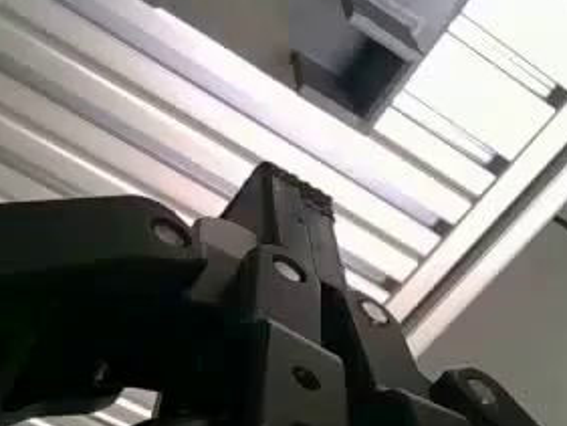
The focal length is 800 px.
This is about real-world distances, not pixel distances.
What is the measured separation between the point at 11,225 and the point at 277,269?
3.7 cm

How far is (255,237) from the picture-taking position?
0.436 feet

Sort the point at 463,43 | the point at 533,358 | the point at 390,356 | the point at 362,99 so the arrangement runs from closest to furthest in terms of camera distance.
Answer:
the point at 390,356
the point at 362,99
the point at 463,43
the point at 533,358

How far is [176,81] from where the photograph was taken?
1.140ft

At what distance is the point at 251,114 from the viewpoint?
1.174 feet

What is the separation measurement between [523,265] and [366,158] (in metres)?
1.113

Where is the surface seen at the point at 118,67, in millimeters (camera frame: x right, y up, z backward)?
(-71, 62, -342)

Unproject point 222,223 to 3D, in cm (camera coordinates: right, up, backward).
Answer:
(-1.0, -0.2, -13.3)

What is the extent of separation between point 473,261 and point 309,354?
317mm

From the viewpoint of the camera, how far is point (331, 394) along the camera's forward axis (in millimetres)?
91

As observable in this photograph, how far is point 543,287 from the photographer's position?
1.434 m

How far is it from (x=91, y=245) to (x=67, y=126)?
27.2 cm

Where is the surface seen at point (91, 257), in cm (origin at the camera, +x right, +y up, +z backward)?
(-2.3, -0.5, -9.4)

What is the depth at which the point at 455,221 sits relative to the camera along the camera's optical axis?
38.7 centimetres

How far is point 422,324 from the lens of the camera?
0.412 metres

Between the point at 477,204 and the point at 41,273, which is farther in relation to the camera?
the point at 477,204

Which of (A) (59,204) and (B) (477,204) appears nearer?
(A) (59,204)

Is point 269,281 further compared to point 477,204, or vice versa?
point 477,204

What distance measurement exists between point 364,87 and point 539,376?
53.08 inches

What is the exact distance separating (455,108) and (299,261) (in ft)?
0.840

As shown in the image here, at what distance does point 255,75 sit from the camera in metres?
0.347

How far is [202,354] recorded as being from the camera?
10.5 centimetres

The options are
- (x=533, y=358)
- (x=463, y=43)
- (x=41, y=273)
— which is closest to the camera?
(x=41, y=273)
